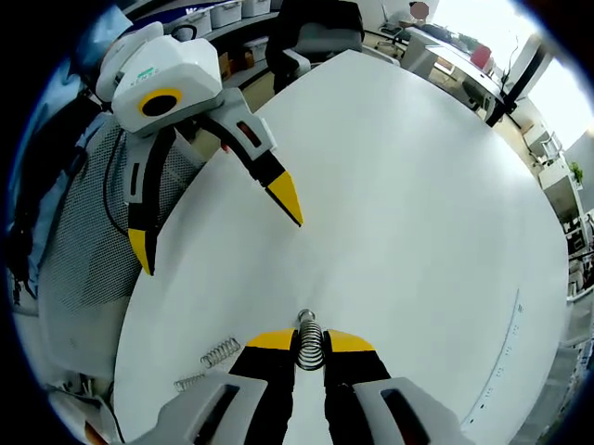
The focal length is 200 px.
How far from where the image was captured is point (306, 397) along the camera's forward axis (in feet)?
0.554

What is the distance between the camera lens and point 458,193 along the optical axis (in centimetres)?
24.3

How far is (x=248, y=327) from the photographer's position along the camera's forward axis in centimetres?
19.1

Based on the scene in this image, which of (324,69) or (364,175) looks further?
(324,69)

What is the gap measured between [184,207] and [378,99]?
38.5cm

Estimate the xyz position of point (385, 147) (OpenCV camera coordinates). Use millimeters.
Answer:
(122, -134, 259)

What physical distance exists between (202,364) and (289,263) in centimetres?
16.6

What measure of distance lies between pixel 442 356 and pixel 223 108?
35.8 centimetres

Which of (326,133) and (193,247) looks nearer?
(193,247)

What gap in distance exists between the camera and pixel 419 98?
311 mm

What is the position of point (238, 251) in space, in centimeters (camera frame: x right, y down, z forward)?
(-7.5, 1.8, 21.3)

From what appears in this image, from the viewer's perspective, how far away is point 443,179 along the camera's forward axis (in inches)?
9.78

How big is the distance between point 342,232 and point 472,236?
0.217 m

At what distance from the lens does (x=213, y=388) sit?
44 mm

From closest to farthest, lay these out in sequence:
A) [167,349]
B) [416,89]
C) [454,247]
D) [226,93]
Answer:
[226,93] < [167,349] < [454,247] < [416,89]

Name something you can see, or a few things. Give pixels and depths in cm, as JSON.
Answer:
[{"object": "spring", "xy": [308, 342], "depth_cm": 9.7}]

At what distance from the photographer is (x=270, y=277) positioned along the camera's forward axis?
206 millimetres

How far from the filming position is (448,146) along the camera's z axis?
271 millimetres
